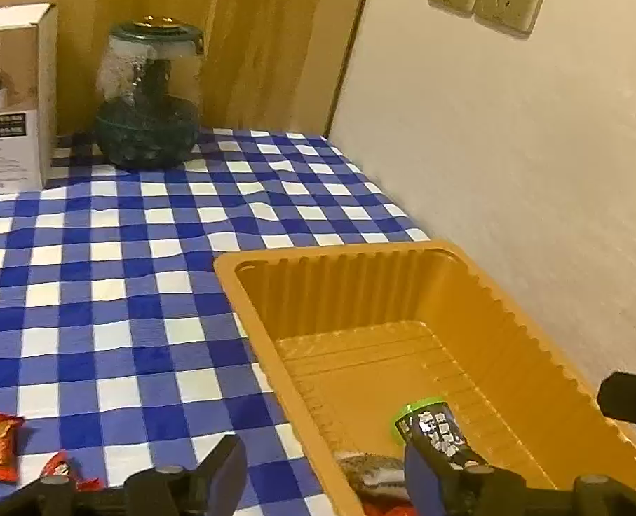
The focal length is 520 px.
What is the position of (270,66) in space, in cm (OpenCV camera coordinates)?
(-6.6, -26.7, 69.1)

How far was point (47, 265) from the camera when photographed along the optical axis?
0.409m

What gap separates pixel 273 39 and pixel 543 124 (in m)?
0.392

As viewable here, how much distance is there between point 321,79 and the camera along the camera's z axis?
73.4 cm

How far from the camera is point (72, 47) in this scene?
21.91 inches

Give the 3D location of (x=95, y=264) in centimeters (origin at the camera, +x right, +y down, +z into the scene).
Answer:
(-19.2, 0.2, 42.5)

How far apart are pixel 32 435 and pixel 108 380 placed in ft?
0.219

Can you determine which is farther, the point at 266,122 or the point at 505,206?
the point at 266,122

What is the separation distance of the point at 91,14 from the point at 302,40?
287 millimetres

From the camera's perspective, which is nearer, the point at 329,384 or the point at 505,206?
the point at 329,384

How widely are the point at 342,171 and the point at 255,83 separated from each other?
176mm

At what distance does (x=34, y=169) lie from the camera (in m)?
0.488

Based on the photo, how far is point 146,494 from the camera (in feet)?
0.277

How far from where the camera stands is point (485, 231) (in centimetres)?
51.3

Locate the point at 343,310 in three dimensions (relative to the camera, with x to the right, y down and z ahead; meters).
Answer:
(0.020, 0.041, 0.411)

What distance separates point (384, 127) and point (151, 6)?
0.335 metres

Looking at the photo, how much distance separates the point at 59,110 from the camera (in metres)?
0.593

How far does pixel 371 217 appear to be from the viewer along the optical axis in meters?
0.597

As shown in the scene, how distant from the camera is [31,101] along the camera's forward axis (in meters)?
0.446

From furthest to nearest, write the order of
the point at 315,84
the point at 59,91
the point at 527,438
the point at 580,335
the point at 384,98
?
the point at 315,84
the point at 384,98
the point at 59,91
the point at 580,335
the point at 527,438

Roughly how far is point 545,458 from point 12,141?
559 mm

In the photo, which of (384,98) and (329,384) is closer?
(329,384)

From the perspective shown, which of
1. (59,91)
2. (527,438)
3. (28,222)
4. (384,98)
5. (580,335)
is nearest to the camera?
(527,438)
